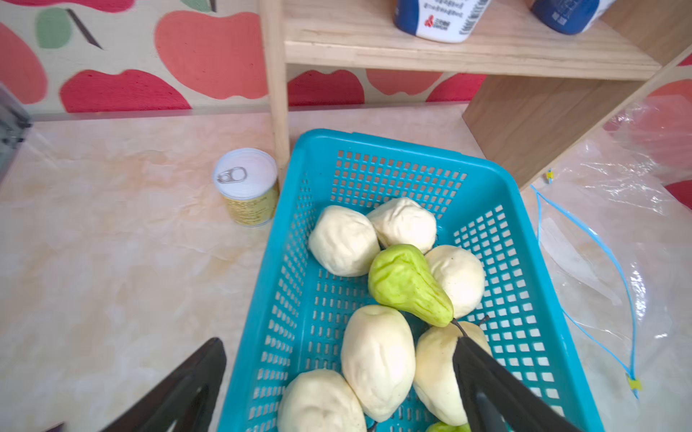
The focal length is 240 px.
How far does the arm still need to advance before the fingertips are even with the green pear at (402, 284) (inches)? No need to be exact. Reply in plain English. The axial distance from the jaws to the green pear at (402, 284) is 5 inches.
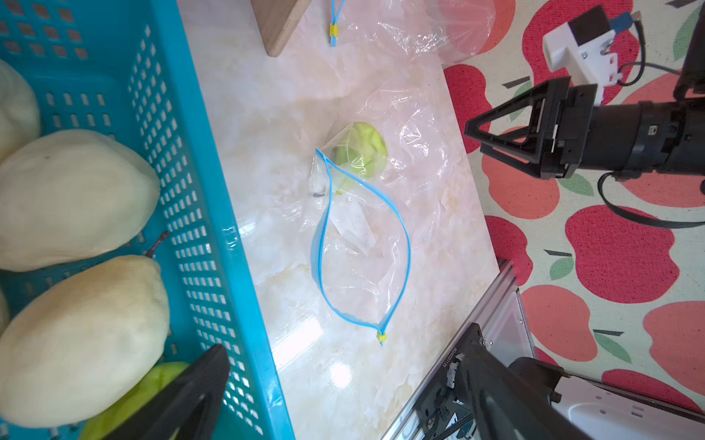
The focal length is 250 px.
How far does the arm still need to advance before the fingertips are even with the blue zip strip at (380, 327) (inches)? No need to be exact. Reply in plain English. The axial distance from the jaws to the blue zip strip at (380, 327) is 7 inches.
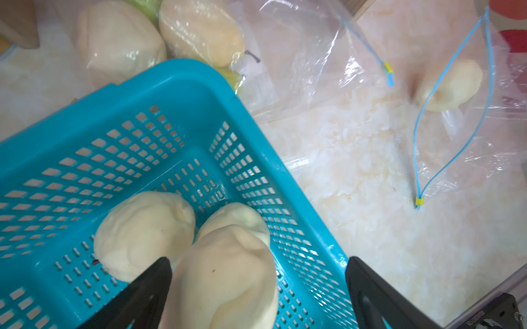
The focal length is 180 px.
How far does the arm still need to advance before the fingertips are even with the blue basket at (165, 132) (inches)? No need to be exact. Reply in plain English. The axial distance from the jaws to the blue basket is 4 inches.
